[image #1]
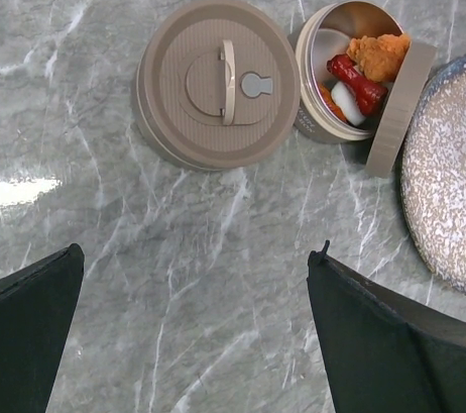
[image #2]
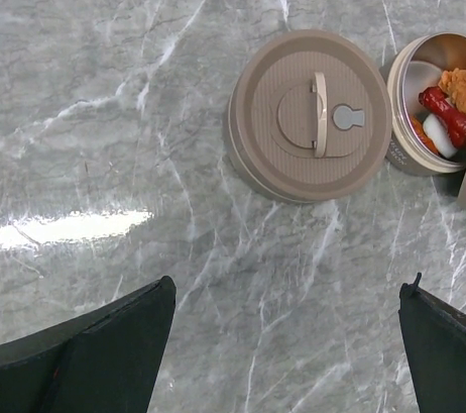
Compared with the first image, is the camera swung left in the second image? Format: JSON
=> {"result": "yes"}
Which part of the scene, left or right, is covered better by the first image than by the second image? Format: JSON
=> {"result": "right"}
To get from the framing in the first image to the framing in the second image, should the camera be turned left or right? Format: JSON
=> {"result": "left"}
